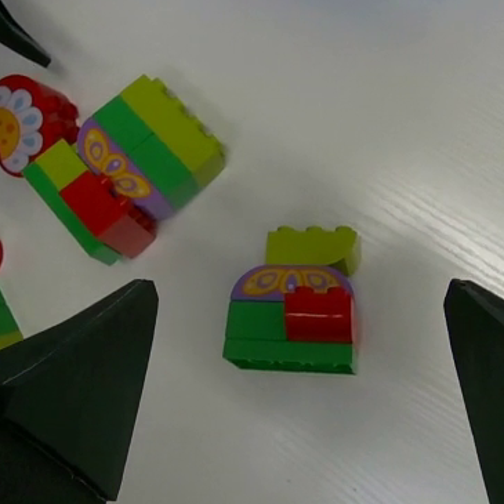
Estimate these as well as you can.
To centre the yellow-green brick at (148, 97) by trimming the frame, which side should I trim, right or left?
(a) right
(b) left
a
Looking from the bottom of the picture upward, is the yellow-green brick at (148, 97) seen later than the lime-green brick at (33, 174)?
(a) yes
(b) no
a
After mirroring the image left-to-right, would the yellow-green brick at (148, 97) sit to the left or right of the lime-green brick at (33, 174)?
(a) left
(b) right
a
To close the horizontal gap between the purple brick at (101, 153) and the gripper by moving only the purple brick at (101, 153), should it be shifted left or right?
(a) right
(b) left
a
Suppose the wrist-camera picture is spun 180 degrees. Of the lime-green brick at (33, 174) or the yellow-green brick at (148, 97), which ends up closer to the image's bottom?
(a) the yellow-green brick
(b) the lime-green brick
a
